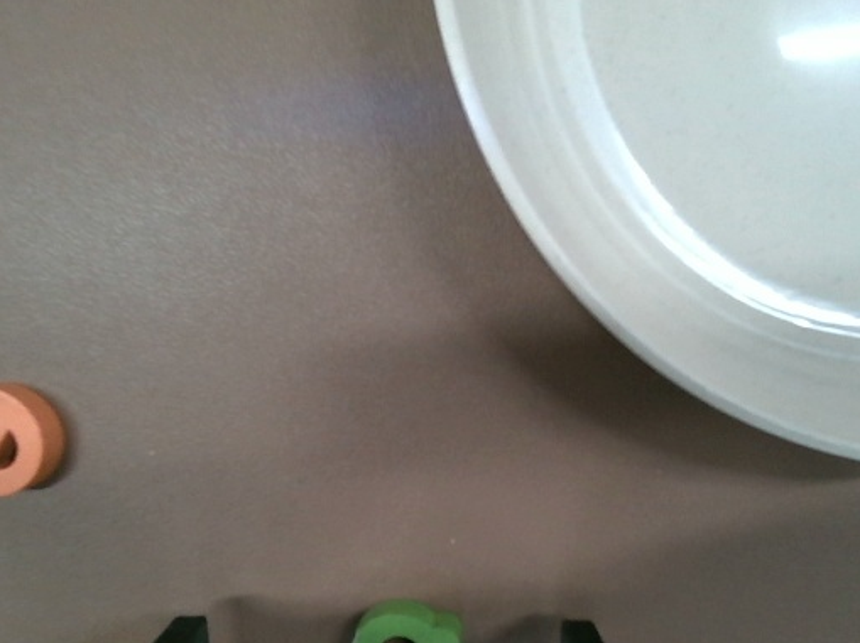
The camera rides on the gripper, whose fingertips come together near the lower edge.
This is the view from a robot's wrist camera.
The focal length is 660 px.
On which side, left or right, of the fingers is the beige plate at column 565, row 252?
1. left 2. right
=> 2. right
